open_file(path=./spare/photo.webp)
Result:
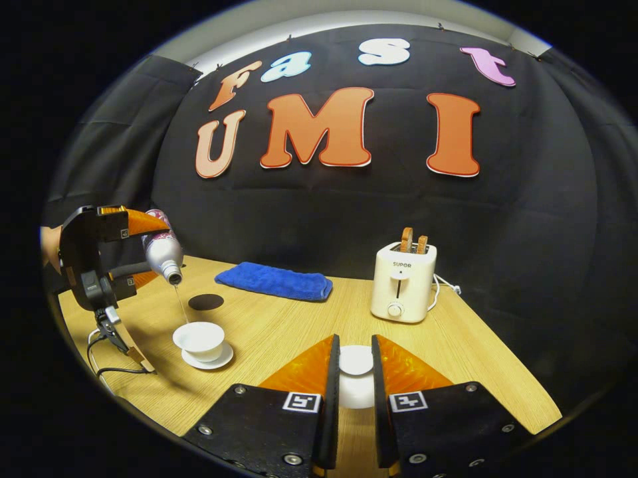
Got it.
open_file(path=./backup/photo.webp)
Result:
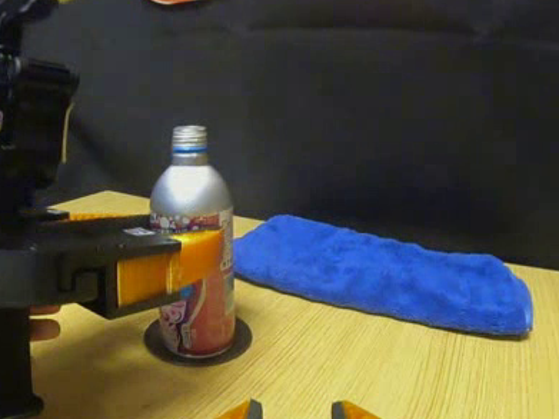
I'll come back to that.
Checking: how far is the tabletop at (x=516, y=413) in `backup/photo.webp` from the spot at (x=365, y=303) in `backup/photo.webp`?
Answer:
193 millimetres
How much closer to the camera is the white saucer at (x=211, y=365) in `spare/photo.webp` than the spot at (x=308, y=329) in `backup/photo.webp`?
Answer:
173 millimetres
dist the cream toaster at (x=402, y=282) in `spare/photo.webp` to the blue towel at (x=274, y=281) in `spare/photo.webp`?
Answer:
353 millimetres
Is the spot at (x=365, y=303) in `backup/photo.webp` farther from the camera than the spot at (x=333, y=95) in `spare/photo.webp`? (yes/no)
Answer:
no
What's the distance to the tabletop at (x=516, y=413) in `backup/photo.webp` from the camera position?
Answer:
261 millimetres
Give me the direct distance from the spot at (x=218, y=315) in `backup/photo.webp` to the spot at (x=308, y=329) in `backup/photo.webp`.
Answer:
96 millimetres
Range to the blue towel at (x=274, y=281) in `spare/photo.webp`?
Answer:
573 millimetres
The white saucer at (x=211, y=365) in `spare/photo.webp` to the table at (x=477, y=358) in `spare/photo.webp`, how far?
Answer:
395 millimetres
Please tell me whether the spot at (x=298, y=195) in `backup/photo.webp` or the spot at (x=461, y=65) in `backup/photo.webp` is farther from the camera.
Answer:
the spot at (x=298, y=195) in `backup/photo.webp`
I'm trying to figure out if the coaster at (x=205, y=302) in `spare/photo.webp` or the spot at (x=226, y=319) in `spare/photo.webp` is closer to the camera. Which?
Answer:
the spot at (x=226, y=319) in `spare/photo.webp`
